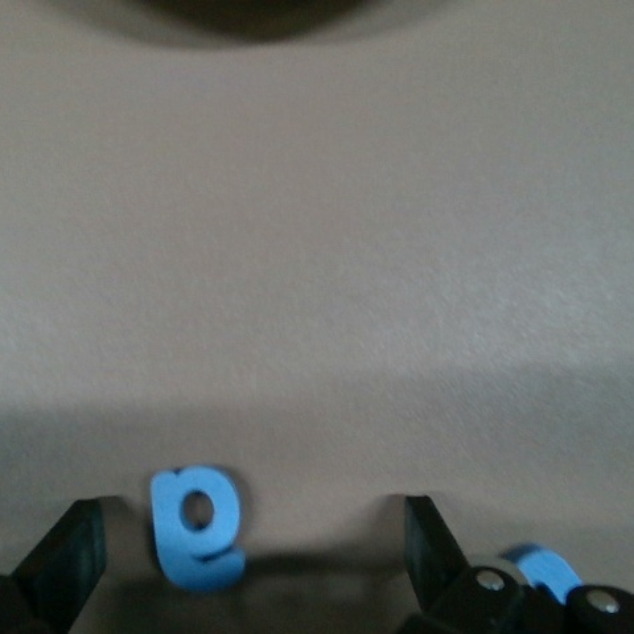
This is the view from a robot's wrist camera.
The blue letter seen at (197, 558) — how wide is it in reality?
0.024 m.

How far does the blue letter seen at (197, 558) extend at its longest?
0.033 m.

